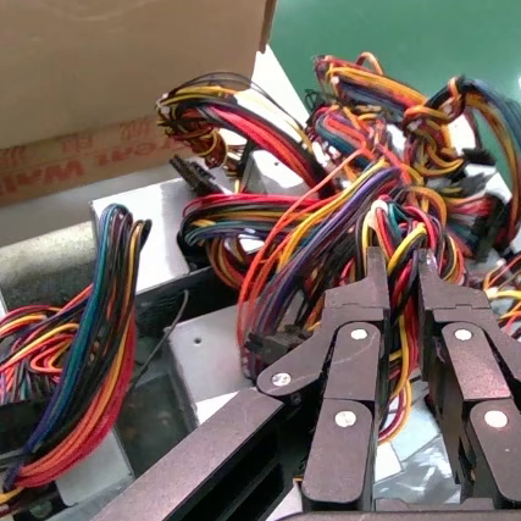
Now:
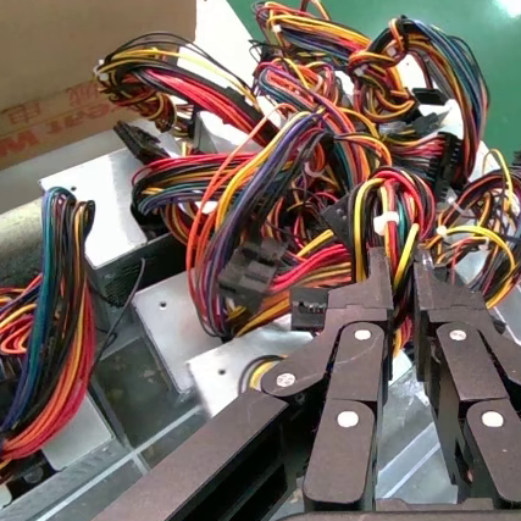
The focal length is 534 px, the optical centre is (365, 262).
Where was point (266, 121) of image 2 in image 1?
[318, 165]
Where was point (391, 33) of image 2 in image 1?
[449, 91]
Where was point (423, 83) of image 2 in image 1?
[473, 144]
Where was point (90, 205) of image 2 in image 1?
[147, 225]
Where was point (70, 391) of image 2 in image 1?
[100, 416]
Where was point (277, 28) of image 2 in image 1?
[335, 80]
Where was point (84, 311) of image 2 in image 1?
[128, 333]
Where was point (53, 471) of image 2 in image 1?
[63, 506]
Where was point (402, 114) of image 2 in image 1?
[450, 171]
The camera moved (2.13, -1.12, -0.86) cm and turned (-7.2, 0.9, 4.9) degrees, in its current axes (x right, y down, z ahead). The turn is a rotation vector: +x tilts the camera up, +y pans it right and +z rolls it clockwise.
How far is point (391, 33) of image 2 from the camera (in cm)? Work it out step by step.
Same point in image 1: (449, 91)
Lens distortion: small
With the camera's turn undone = (449, 91) rotated by (7.2, -0.9, -4.9) degrees = (426, 7)
Shift in x = 426 - 391 = 35 px
Pixels from centre = 426 - 365 = 61 px
Depth = (focal length * move right - pixels from centre * move ahead) / shift = (534 * 2.13 - 61 * (-0.86)) / 35 = (1137.42 - (-52.46)) / 35 = 1189.88 / 35 = 34.0 cm
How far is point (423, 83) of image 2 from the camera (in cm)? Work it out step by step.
Same point in image 1: (473, 144)
Lens distortion: small
With the camera's turn undone = (473, 144) rotated by (7.2, -0.9, -4.9) degrees = (454, 63)
Shift in x = 454 - 423 = 31 px
Pixels from centre = 454 - 365 = 89 px
Depth = (focal length * move right - pixels from centre * move ahead) / shift = (534 * 2.13 - 89 * (-0.86)) / 31 = (1137.42 - (-76.54)) / 31 = 1213.96 / 31 = 39.2 cm
